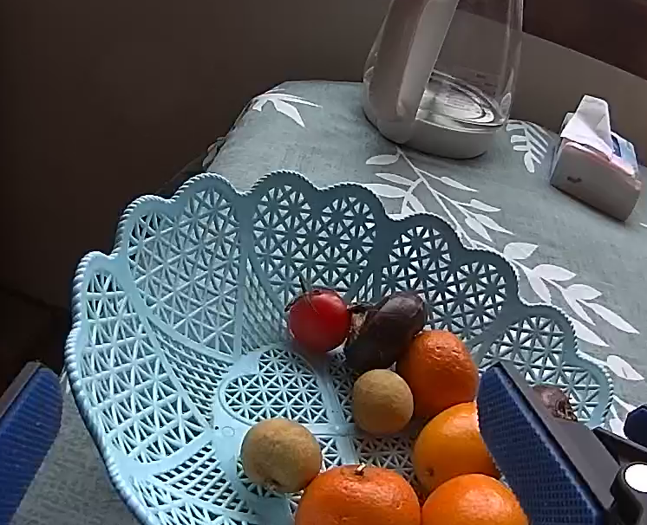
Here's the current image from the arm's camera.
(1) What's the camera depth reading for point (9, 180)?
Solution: It's 88 cm away.
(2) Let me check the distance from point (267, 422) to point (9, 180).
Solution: I get 94 cm.
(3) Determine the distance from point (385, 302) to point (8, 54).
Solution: Approximately 85 cm.
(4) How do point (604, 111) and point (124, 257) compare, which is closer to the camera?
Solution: Pretty sure it's point (124, 257).
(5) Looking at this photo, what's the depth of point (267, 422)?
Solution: Depth: 17 cm.
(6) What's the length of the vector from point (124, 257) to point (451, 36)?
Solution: Roughly 37 cm in a straight line.
